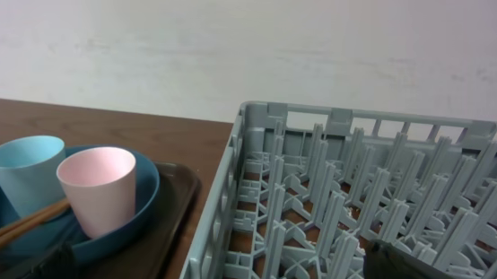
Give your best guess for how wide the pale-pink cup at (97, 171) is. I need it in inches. Roughly 2.7 inches.
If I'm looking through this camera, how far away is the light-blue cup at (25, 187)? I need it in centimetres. Close to 29.7 centimetres.
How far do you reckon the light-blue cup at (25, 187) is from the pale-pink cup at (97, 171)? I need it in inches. Straight line: 2.8 inches.
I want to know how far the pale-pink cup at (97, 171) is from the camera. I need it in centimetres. The depth is 32.4 centimetres.
